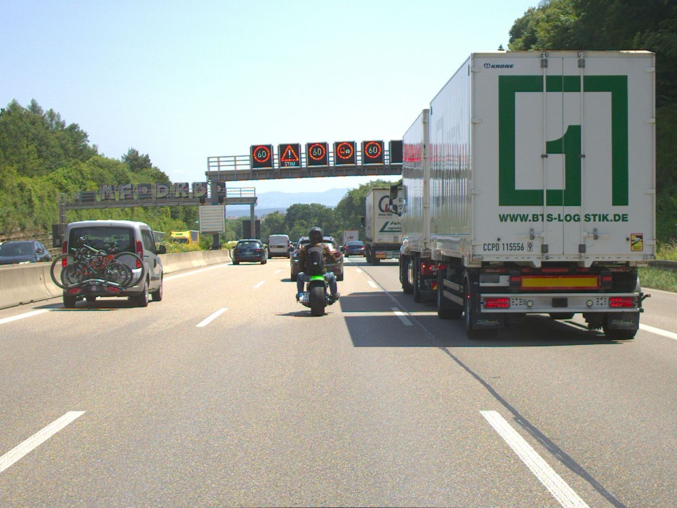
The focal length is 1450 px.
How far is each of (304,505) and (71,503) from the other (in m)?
1.31

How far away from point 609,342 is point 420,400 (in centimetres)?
737

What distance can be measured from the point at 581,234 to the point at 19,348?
7.64 metres

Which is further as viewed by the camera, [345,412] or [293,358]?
[293,358]

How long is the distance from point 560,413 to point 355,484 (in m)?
4.00

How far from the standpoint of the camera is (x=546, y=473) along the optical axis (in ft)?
30.4

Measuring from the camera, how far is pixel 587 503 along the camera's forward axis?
27.3ft

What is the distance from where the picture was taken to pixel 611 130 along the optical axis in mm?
19362

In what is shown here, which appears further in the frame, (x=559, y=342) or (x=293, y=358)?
(x=559, y=342)

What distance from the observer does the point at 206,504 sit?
8.15 meters

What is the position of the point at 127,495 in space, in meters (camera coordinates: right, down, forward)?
(-1.23, 1.39, 8.45)

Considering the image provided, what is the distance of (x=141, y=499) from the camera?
8332 millimetres

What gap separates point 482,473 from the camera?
926cm

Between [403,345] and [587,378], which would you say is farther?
[403,345]

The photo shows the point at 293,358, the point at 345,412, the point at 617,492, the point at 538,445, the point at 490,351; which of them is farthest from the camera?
the point at 490,351

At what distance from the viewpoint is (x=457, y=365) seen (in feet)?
55.8

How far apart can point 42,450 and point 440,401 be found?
429 centimetres

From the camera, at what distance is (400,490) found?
872cm

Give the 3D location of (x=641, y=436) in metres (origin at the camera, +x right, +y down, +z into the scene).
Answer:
(2.31, 1.38, 11.04)

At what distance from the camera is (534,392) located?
14117 millimetres

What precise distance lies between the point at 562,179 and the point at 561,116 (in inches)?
33.0

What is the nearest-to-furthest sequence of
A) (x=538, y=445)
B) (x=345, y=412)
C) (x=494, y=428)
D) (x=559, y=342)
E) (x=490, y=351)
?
(x=538, y=445)
(x=494, y=428)
(x=345, y=412)
(x=490, y=351)
(x=559, y=342)

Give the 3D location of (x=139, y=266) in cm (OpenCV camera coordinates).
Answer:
(-402, 26, 2931)
